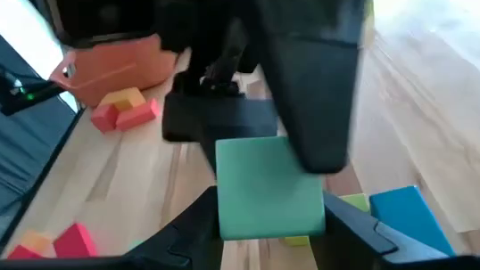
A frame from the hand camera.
If a person described the small teal cube-shaped block at (269, 193) as being to the left of the orange block at (127, 98) here, did they make an error?
yes
Would moving the small teal cube-shaped block at (269, 193) leftward in the camera view bring it horizontally closer to the orange block at (127, 98)?
yes
Suppose one were moved onto the camera's line of sight to the other, both keeping their distances. Which of the small teal cube-shaped block at (269, 193) or the orange block at (127, 98) would be blocked?
the orange block
Would the small teal cube-shaped block at (269, 193) need a longer hook than the orange block at (127, 98) to pull it in to the camera?
no
If you cropped rows off the bottom of the photo one at a time, which of the orange block at (127, 98) or the small teal cube-shaped block at (269, 193) would disappear first?
the small teal cube-shaped block
